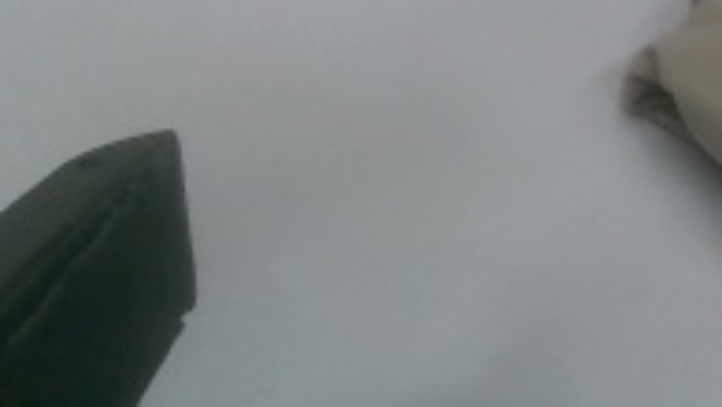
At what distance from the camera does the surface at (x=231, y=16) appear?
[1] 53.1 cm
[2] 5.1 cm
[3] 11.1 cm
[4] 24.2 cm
4
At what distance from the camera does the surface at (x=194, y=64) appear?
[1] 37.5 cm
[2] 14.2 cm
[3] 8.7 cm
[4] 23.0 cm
4
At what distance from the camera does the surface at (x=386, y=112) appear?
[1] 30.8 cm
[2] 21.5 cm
2
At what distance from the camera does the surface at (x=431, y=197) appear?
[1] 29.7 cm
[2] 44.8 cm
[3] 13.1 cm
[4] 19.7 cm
4
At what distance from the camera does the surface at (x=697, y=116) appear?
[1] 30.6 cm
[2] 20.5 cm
2
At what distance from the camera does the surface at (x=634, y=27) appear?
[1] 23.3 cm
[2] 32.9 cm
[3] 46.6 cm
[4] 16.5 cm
1
